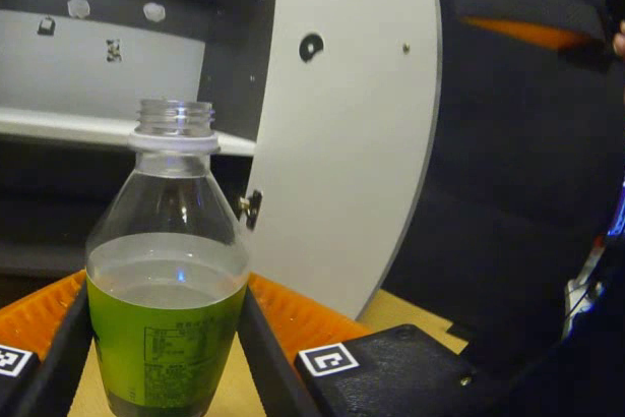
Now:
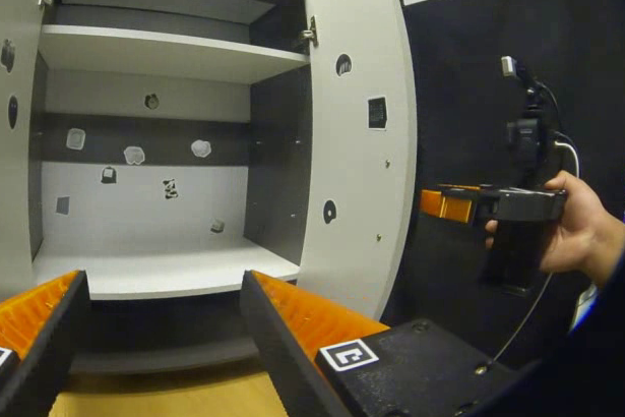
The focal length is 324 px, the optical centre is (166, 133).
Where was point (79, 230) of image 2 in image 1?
[4, 85]
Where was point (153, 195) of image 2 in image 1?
[94, 56]
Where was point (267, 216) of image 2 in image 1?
[222, 100]
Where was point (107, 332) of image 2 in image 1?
[13, 214]
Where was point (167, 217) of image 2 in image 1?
[106, 82]
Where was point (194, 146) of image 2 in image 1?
[147, 9]
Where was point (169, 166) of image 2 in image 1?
[115, 25]
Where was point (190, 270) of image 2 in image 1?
[118, 126]
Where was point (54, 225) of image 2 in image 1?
out of view
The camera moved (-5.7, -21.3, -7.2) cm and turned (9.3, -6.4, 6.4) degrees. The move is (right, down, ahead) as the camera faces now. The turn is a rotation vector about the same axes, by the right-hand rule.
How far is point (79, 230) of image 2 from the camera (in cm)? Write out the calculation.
Match in image 1: (4, 85)
Lens distortion: too large to triangulate
Estimated depth ≈ 67.4 cm
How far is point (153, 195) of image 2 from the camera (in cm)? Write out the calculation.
Match in image 1: (94, 56)
Lens distortion: too large to triangulate
Estimated depth ≈ 71.1 cm
